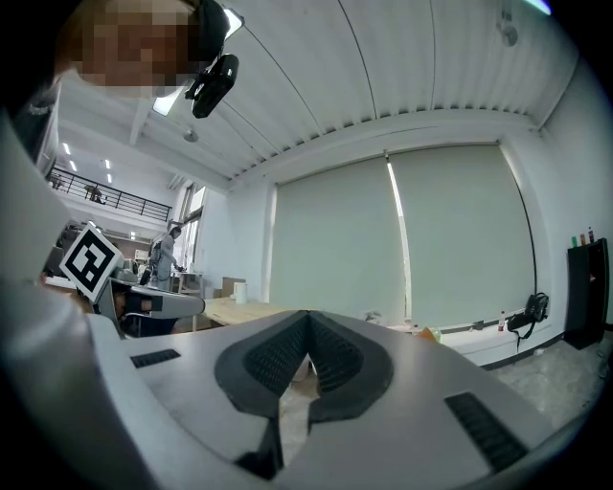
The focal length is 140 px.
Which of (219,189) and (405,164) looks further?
(219,189)

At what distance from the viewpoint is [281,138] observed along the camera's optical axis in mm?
1758

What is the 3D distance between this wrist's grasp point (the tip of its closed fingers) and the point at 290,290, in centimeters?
191.1

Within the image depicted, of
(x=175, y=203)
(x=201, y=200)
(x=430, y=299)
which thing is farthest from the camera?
(x=175, y=203)

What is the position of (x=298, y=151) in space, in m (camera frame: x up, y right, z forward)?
(1.305, -0.149, 1.871)

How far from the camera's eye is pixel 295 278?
1.896m

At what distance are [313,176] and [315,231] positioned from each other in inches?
33.08

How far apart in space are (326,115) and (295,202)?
1.236 m

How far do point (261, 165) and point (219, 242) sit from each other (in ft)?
5.539

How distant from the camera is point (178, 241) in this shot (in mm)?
4762

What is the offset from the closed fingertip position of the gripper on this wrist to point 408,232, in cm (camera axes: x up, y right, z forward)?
(16.4, 104.6, 122.7)

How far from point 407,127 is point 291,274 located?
235.7cm

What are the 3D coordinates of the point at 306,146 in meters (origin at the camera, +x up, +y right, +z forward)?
(1.345, -0.025, 1.813)

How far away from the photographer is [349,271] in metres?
1.595

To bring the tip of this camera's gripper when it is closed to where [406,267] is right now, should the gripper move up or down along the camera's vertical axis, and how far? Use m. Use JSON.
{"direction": "down", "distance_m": 0.203}

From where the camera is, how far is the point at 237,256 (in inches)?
89.66

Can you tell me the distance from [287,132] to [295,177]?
2.226 ft

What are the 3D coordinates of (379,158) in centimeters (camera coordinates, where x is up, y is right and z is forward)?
(108.7, 91.3, 160.0)

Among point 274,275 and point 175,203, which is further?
point 175,203

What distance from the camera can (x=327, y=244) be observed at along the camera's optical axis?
176.7 cm

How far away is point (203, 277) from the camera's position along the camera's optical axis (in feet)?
9.179

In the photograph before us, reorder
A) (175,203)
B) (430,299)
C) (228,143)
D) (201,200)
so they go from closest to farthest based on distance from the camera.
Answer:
(430,299), (228,143), (201,200), (175,203)

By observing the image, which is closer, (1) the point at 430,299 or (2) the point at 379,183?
(1) the point at 430,299

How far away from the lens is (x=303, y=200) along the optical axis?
2.041 metres

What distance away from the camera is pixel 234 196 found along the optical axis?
2.655 m

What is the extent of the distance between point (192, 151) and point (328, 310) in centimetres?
316.2

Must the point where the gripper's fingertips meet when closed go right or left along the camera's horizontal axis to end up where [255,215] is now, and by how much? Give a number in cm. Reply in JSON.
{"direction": "left", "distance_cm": 84.5}
